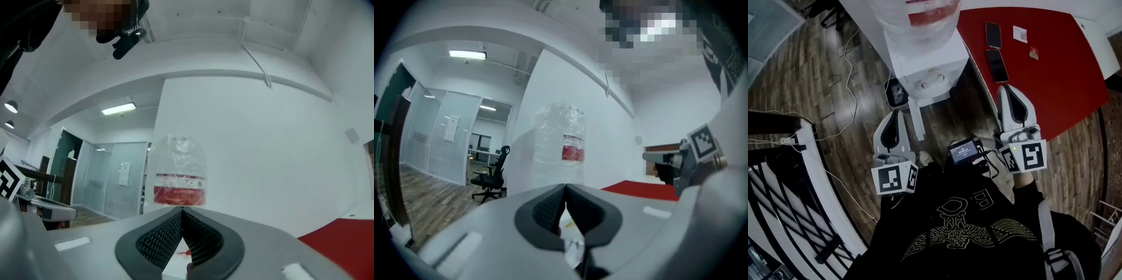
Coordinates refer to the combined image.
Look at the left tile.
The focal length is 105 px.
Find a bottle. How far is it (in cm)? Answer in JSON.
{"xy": [178, 170], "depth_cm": 33.7}
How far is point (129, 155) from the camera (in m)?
2.693
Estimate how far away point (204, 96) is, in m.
0.738
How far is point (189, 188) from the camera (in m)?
0.336
